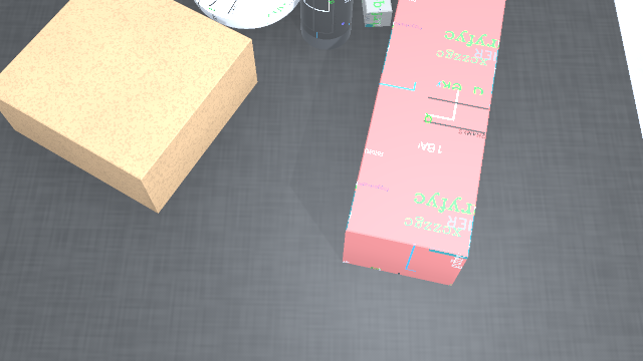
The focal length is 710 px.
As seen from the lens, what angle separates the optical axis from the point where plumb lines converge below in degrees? 26°
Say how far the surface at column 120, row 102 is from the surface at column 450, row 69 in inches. 9.9 in
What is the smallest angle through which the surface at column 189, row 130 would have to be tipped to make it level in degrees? 90°
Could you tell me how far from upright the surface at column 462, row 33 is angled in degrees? 90°
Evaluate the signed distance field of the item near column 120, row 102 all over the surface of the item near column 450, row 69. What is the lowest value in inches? 4.2 in
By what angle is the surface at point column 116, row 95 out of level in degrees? 0°
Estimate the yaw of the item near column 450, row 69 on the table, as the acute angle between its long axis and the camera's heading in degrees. 12°
